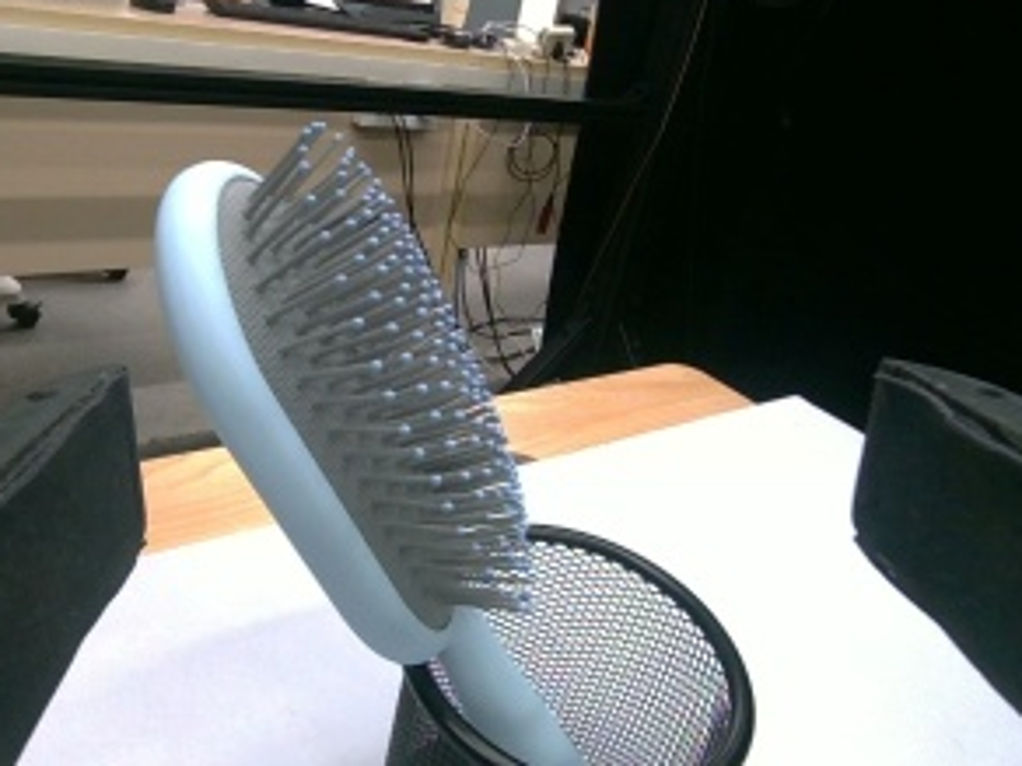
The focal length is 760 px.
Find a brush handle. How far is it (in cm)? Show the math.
Pixel: (505, 711)
Edges: (471, 719), (526, 680)
Span in the image = √((526 − 471)² + (719 − 680)²) = 67 px
Actual span ≈ 1.6 cm
Depth = focal length × actual span ÷ span in the image = 760 × 1.6 ÷ 67 = 18.1 cm
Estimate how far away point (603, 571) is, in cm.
22.4
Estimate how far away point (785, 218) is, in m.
1.415
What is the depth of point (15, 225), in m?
1.221
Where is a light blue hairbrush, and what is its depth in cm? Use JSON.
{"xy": [327, 355], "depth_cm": 12.9}
